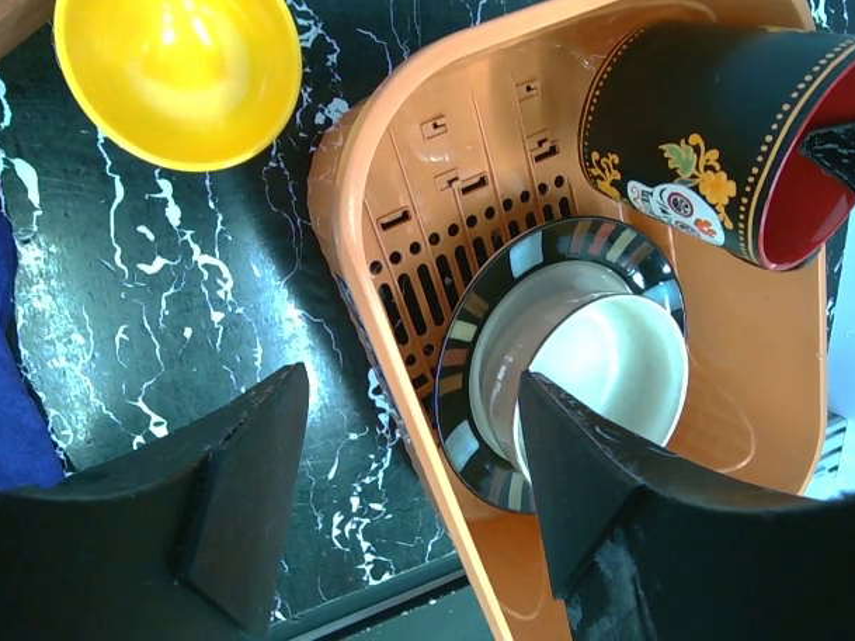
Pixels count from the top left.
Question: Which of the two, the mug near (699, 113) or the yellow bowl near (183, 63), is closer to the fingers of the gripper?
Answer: The mug.

